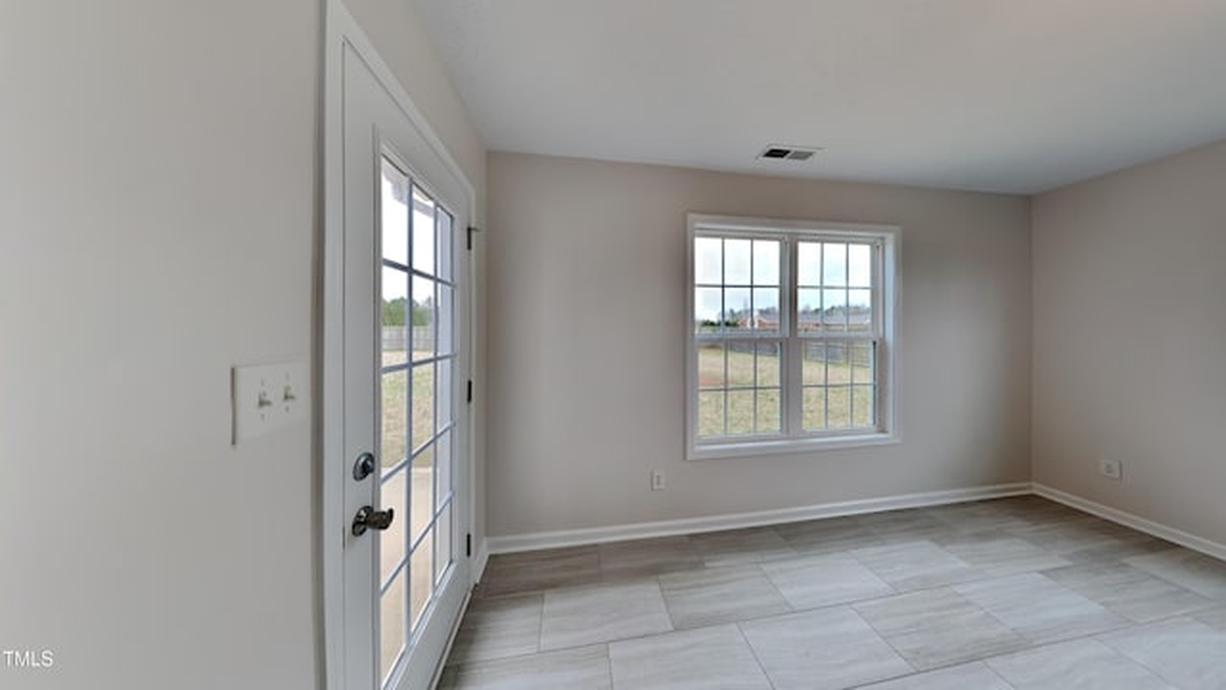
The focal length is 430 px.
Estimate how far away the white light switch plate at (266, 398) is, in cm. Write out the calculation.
Endpoints: (237, 366), (236, 446)
Actual size ≈ 14.1 cm
Apparent size = √((237 - 236)² + (446 - 366)²) = 80 px
Depth = focal length × actual size / apparent size = 430 × 14.1 / 80 = 75.8 cm
